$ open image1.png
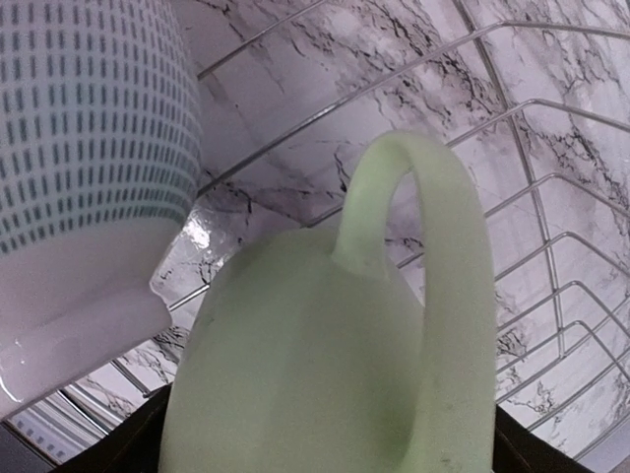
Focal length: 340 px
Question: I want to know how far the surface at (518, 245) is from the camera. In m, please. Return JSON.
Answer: {"value_m": 0.150}

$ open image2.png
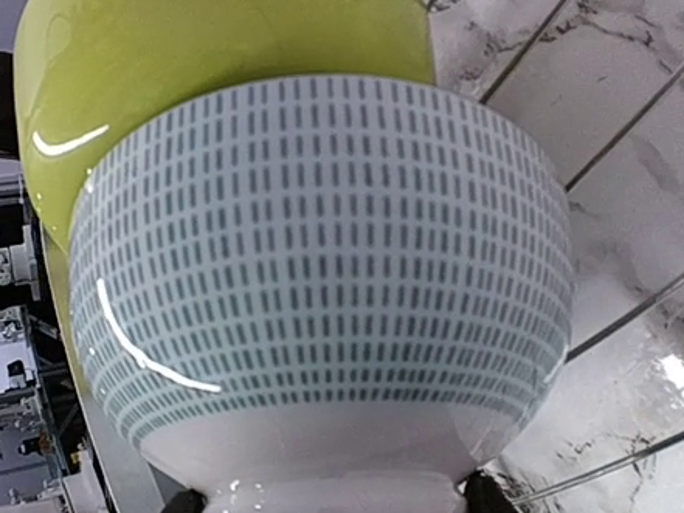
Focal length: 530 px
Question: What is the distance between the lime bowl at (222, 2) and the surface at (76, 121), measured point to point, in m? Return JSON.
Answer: {"value_m": 0.033}

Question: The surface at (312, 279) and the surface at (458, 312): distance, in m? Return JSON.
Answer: {"value_m": 0.020}

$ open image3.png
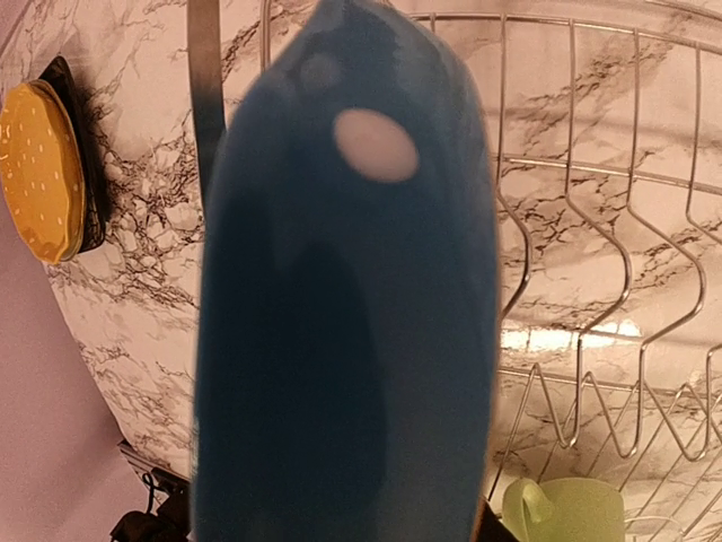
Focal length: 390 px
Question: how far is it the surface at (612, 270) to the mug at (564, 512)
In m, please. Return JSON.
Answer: {"value_m": 0.148}

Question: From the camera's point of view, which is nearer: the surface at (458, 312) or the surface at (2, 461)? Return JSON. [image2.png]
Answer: {"value": "surface at (458, 312)"}

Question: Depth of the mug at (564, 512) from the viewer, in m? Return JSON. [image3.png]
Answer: {"value_m": 0.181}

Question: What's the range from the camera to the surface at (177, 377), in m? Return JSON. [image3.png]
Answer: {"value_m": 0.382}

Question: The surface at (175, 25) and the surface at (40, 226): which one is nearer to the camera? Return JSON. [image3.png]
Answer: {"value": "surface at (175, 25)"}

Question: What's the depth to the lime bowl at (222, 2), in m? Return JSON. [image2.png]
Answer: {"value_m": 0.080}

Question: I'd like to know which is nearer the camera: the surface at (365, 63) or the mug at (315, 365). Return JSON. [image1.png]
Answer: {"value": "mug at (315, 365)"}

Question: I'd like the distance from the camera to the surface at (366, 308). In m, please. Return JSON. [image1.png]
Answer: {"value_m": 0.074}

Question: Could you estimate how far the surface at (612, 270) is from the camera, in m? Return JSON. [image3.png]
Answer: {"value_m": 0.173}

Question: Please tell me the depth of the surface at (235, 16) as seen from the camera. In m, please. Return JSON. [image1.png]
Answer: {"value_m": 0.107}

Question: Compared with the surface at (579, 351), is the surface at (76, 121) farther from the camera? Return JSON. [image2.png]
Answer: {"value": false}

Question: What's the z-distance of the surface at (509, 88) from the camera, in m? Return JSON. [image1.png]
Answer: {"value_m": 0.122}

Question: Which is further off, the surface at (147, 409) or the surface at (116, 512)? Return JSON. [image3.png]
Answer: {"value": "surface at (116, 512)"}

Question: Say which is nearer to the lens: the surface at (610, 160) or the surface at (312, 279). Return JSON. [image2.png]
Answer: {"value": "surface at (312, 279)"}

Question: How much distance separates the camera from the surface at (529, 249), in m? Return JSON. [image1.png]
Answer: {"value_m": 0.152}

